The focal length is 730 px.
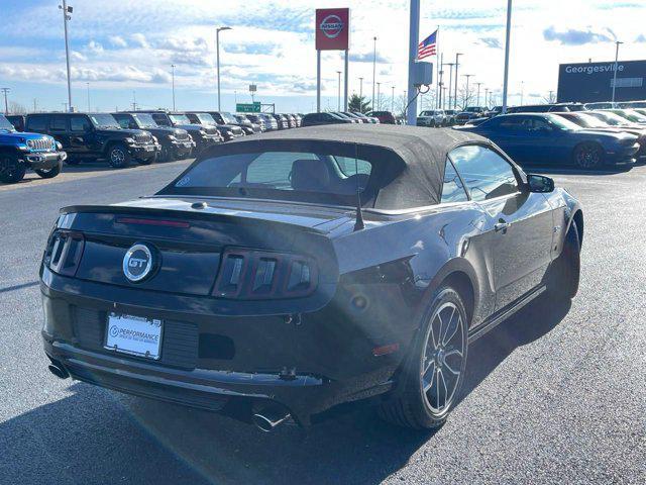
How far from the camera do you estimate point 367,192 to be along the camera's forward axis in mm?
3893

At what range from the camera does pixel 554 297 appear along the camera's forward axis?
19.9 ft

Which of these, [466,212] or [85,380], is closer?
[85,380]

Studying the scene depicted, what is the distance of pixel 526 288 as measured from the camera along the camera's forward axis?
5.20m

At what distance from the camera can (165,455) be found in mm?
3508

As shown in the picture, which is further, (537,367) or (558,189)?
(558,189)

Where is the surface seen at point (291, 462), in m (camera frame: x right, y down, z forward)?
(-0.15, 1.04, 3.45)

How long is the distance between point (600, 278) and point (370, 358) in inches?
179

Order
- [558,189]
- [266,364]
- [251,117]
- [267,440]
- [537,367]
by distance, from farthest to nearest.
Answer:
[251,117], [558,189], [537,367], [267,440], [266,364]

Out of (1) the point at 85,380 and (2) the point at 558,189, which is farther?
(2) the point at 558,189

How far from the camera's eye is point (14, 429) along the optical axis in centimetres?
376

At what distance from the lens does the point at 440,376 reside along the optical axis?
382 centimetres

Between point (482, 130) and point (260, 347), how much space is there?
65.5ft

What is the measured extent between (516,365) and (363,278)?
6.49 feet

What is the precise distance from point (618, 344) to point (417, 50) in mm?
13124

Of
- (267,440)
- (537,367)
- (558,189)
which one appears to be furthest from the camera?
(558,189)

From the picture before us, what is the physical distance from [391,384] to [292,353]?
1.96ft

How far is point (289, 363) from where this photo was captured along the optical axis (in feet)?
10.1

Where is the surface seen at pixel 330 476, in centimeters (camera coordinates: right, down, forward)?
(3, 106, 331)

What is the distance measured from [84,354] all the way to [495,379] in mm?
2442

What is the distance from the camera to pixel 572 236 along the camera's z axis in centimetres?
599

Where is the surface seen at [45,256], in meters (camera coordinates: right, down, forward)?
(-1.46, 0.07, 3.84)

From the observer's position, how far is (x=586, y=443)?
360 centimetres
